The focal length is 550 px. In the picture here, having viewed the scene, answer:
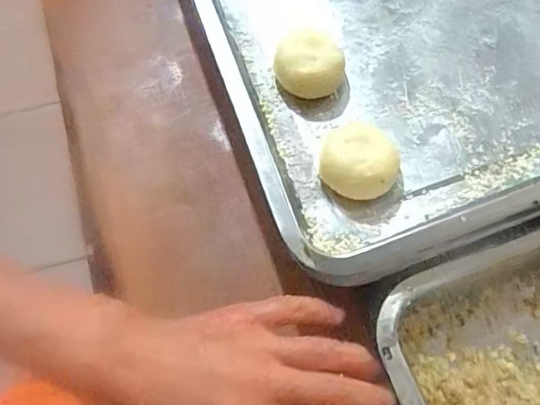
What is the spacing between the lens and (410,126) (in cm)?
39.9

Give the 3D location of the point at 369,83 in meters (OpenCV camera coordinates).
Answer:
(0.076, -0.091, 0.420)

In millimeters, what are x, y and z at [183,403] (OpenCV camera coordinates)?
(-42, 97, 270)

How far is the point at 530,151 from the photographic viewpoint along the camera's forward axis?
1.261ft

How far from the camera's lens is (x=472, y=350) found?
1.145 ft

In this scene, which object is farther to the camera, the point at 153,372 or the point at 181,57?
the point at 181,57

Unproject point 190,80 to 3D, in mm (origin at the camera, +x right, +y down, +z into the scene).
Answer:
(-68, -104, 476)

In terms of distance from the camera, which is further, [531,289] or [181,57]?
[181,57]

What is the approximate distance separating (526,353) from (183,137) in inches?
11.65

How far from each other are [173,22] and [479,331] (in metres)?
0.363

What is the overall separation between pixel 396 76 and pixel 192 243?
0.200 metres

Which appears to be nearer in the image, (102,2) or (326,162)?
(326,162)

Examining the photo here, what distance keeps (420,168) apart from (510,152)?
0.066 meters

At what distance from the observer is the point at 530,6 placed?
0.439 metres

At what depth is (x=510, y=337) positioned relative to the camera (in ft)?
1.155

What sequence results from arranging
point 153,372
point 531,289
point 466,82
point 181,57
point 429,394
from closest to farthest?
1. point 153,372
2. point 429,394
3. point 531,289
4. point 466,82
5. point 181,57

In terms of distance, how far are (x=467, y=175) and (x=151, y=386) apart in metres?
0.246

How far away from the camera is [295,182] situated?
1.254 feet

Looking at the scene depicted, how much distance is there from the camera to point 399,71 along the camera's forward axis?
0.420m

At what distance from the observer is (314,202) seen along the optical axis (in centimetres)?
37.7

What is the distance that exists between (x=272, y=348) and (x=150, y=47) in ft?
1.035

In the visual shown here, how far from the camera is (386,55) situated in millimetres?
430

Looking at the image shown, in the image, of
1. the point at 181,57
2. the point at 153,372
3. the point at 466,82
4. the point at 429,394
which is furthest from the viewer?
the point at 181,57
